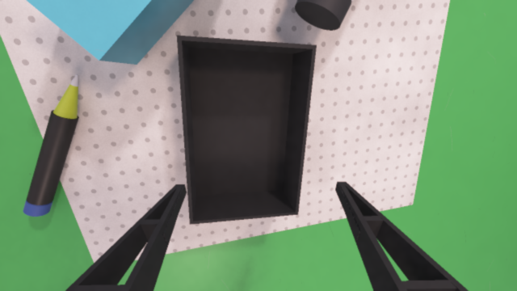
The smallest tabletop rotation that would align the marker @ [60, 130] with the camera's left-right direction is 63 degrees.
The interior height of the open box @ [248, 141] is 0.03 m.
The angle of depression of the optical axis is 69 degrees.
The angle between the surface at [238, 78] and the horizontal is 0 degrees.
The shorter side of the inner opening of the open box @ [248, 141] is 0.07 m.
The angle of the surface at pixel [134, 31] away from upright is 0 degrees.
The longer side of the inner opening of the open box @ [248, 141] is 0.11 m.
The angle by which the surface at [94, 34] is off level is 0 degrees.
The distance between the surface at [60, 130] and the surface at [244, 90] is 0.12 m.
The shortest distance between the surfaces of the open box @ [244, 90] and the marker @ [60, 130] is 0.06 m.
